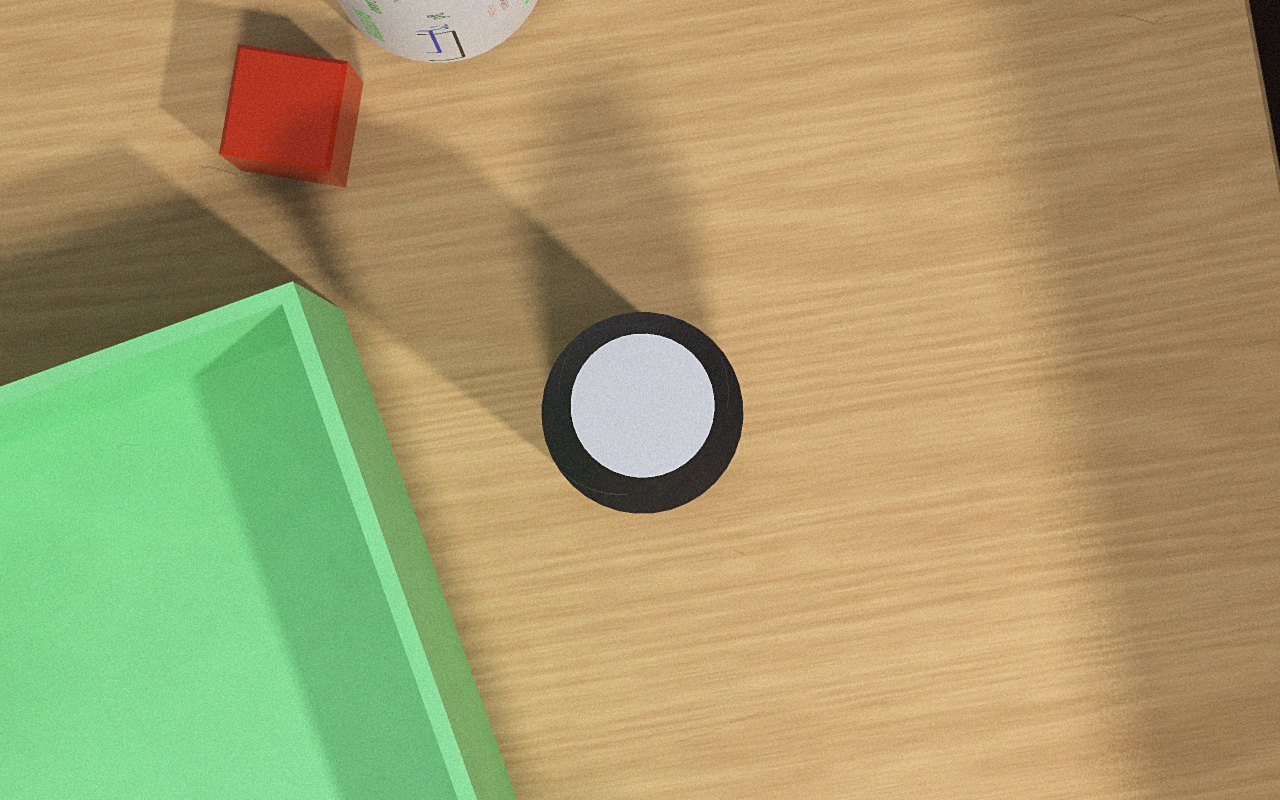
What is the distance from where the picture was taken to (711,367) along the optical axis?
1.372ft

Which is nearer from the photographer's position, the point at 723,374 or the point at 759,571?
the point at 723,374

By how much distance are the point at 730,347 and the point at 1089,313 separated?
0.101 m

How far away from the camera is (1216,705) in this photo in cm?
52.0

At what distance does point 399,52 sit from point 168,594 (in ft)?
0.535

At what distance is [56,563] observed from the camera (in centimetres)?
51.9

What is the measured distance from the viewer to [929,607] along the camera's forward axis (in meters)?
0.522

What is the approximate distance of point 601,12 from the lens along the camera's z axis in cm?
52.9

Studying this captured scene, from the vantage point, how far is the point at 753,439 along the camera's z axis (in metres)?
0.524

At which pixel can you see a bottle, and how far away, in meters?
[642, 412], 0.390 meters

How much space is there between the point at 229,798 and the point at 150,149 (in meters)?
0.182

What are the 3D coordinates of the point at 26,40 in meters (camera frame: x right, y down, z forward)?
(-0.173, -0.102, 0.529)

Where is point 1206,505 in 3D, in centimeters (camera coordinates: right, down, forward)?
(15.8, 2.9, 52.3)

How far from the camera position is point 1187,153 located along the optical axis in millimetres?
527

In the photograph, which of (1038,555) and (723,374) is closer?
(723,374)

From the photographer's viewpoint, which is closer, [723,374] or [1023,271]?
[723,374]

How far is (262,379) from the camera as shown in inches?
20.53

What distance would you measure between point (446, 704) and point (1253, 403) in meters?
0.241
